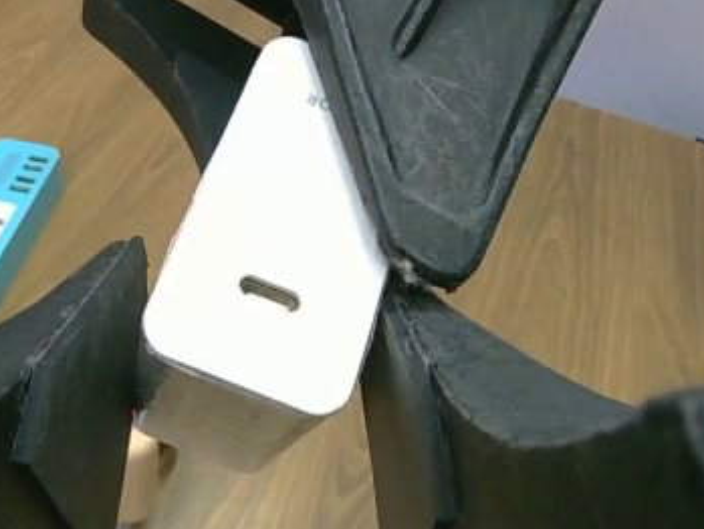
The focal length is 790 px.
the white charger plug near (x=265, y=297) depth value:
12.7 cm.
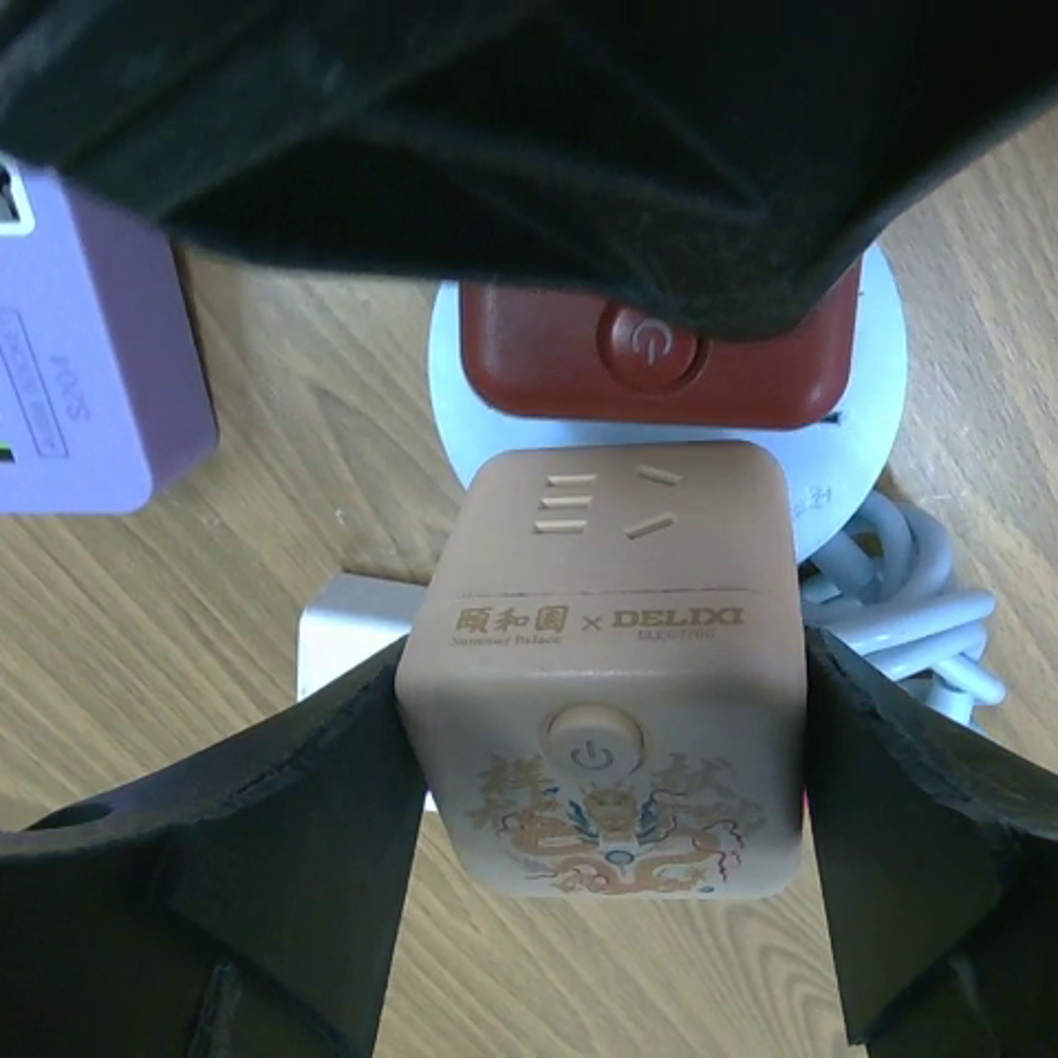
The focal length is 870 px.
the plug near (x=73, y=391) depth value:
18.2 cm.
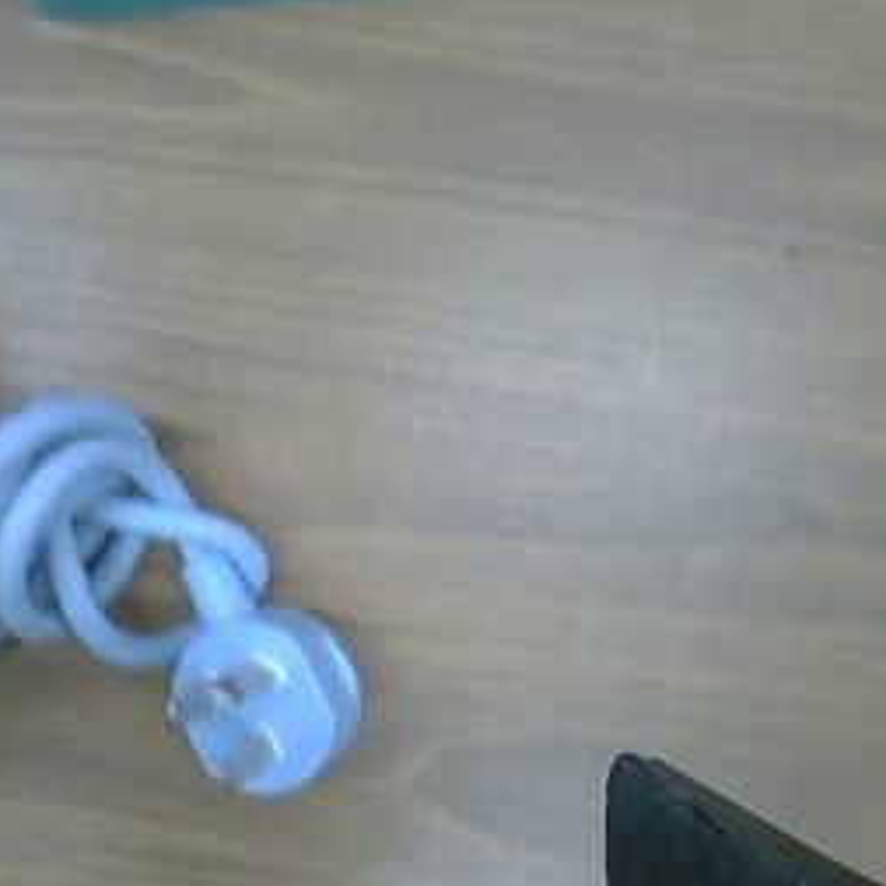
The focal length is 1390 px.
the plug near (x=264, y=698) depth value:
27.6 cm.
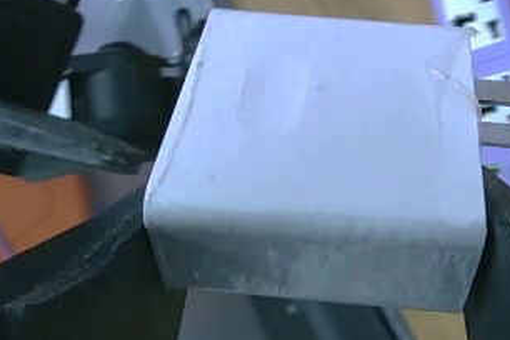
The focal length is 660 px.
the plug near (x=317, y=172) depth value:
11.1 cm.
